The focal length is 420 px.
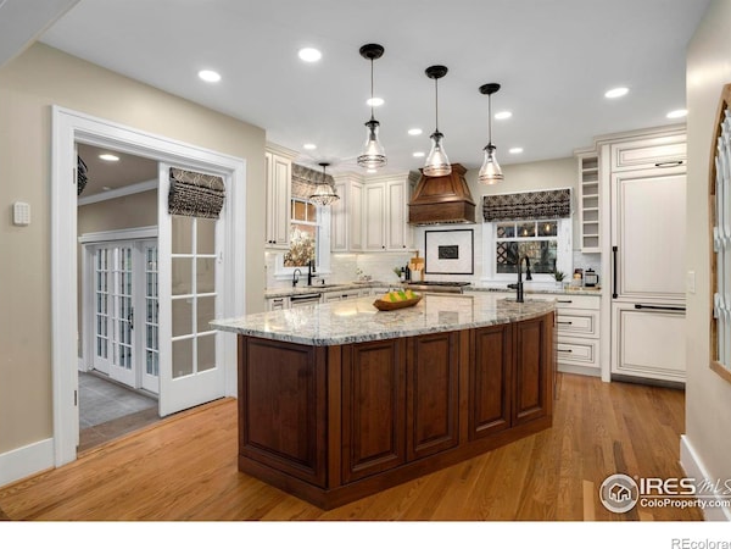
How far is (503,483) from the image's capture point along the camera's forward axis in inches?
91.6

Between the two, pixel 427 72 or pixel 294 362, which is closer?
pixel 294 362

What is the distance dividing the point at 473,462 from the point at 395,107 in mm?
2792

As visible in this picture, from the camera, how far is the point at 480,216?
18.6ft

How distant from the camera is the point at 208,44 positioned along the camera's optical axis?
99.0 inches

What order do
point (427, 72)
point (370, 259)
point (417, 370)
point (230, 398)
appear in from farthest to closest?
1. point (370, 259)
2. point (230, 398)
3. point (427, 72)
4. point (417, 370)

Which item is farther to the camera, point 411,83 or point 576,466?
point 411,83

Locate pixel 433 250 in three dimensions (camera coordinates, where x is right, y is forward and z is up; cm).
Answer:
(98, 604, 34)

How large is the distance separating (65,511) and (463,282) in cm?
476

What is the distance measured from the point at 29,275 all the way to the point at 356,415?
204 centimetres

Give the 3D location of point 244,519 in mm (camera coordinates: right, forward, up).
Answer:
(-591, 2015, -1188)

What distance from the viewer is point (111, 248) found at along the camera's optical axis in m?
4.64

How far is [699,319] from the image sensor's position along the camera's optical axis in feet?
7.32

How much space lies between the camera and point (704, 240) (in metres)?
2.13

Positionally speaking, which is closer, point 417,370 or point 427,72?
point 417,370

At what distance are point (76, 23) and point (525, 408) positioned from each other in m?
3.63

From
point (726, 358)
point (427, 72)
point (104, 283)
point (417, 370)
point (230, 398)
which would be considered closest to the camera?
point (726, 358)

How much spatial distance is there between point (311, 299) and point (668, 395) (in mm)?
3623

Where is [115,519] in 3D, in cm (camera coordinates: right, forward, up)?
(-122, 201, -119)

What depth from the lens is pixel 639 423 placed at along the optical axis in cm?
320

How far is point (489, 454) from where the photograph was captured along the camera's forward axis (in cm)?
267

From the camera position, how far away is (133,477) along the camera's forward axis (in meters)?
2.38

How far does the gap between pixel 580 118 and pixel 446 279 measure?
272 cm
